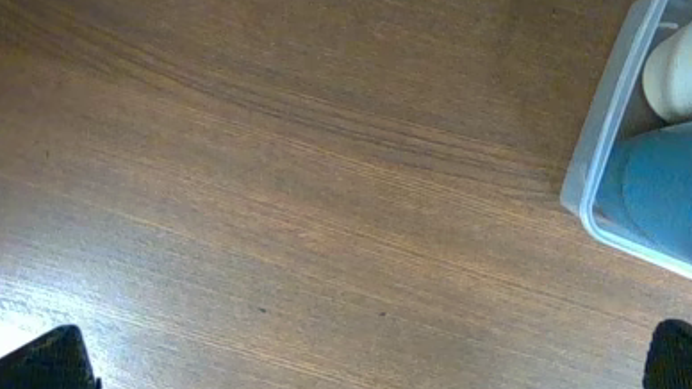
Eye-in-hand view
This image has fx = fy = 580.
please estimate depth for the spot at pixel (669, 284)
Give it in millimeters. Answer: 417
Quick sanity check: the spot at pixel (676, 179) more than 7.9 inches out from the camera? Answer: yes
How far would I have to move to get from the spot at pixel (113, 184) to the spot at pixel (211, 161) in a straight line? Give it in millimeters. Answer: 80
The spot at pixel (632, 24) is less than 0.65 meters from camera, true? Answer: yes
